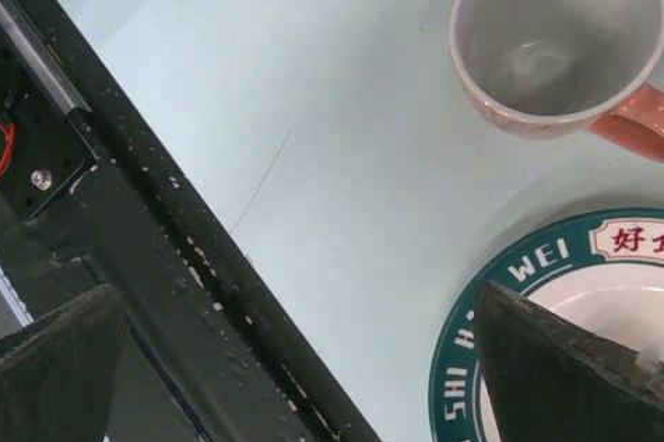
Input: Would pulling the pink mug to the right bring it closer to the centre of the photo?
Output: no
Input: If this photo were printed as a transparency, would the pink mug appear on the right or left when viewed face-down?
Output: left
